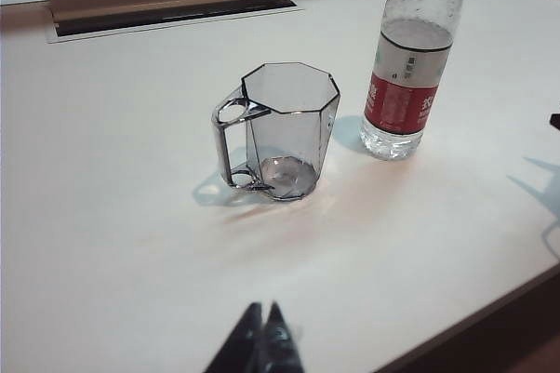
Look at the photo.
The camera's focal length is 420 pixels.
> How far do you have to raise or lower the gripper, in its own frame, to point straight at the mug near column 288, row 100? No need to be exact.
The gripper's vertical error to the mug near column 288, row 100, expressed in its own frame, is 0.06 meters down.
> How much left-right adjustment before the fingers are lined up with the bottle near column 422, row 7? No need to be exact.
For the bottle near column 422, row 7: 0.10 meters to the right.
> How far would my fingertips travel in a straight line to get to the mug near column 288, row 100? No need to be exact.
0.29 meters, roughly.
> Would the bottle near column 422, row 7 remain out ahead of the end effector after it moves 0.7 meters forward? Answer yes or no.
no
